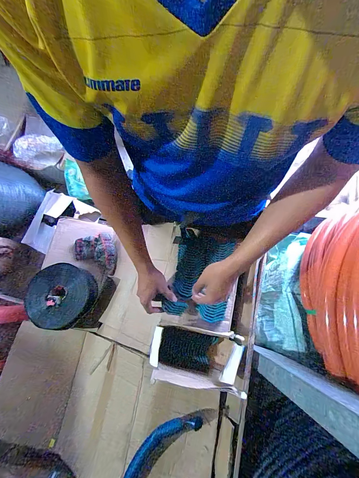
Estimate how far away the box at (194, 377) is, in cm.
51.3
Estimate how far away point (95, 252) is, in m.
0.852
